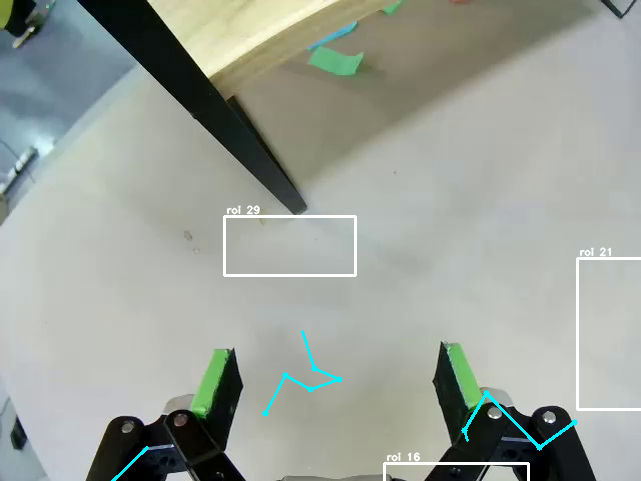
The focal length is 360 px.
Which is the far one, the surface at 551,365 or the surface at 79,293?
the surface at 79,293
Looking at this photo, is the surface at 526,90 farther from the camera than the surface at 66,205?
no
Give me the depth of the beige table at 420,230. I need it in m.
0.237 m
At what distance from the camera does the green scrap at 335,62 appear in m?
0.264 m
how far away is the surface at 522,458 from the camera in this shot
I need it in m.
0.082 m
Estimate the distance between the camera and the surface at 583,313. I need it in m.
0.212 m
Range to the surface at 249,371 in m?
0.240 m
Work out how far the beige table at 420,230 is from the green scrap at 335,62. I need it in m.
0.149 m
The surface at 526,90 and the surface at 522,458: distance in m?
0.263 m
